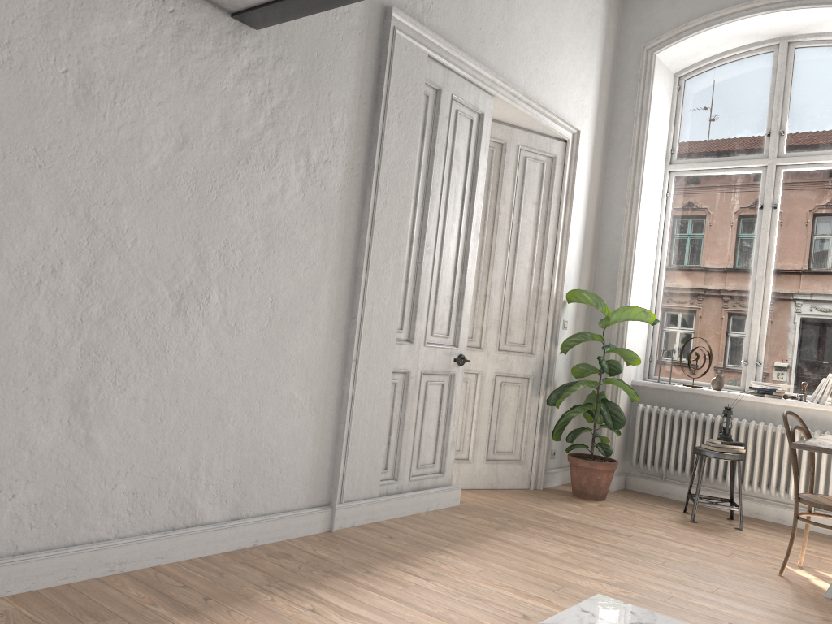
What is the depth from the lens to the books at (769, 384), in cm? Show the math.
Edges: (749, 384), (790, 386)
True size parallel to the image plane ~ 32.3 cm
Apparent size = sqrt((790 - 749)**2 + (386 - 384)**2) = 41 px
Focal length ~ 720 px
Depth = focal length * true size / apparent size = 720 * 32.3 / 41 = 567.2 cm
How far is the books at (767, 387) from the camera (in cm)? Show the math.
Edges: (748, 386), (782, 388)
True size parallel to the image plane ~ 26.6 cm
Apparent size = sqrt((782 - 748)**2 + (388 - 386)**2) = 34 px
Depth = focal length * true size / apparent size = 720 * 26.6 / 34 = 563.3 cm
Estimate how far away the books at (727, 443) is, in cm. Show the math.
Edges: (706, 441), (744, 444)
True size parallel to the image plane ~ 28.7 cm
Apparent size = sqrt((744 - 706)**2 + (444 - 441)**2) = 38 px
Depth = focal length * true size / apparent size = 720 * 28.7 / 38 = 543.8 cm
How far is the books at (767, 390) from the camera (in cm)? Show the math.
Edges: (749, 390), (785, 390)
True size parallel to the image plane ~ 28.7 cm
Apparent size = 785 - 749 = 36 px
Depth = focal length * true size / apparent size = 720 * 28.7 / 36 = 574.0 cm
